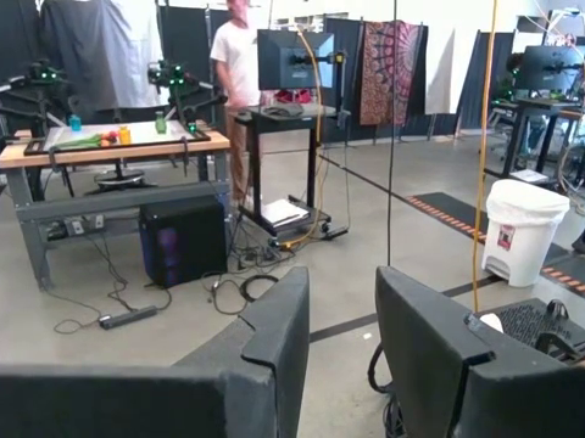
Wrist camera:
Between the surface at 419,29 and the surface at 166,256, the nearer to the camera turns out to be the surface at 166,256.
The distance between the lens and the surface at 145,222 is 232 centimetres.
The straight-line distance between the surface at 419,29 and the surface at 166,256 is 486 centimetres.
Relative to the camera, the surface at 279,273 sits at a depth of 264 centimetres.
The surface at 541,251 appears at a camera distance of 241 centimetres.
